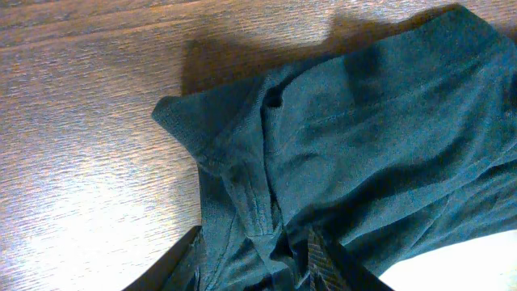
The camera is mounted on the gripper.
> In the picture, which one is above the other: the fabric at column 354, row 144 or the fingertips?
the fabric at column 354, row 144
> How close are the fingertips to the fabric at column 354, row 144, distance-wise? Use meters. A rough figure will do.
0.08
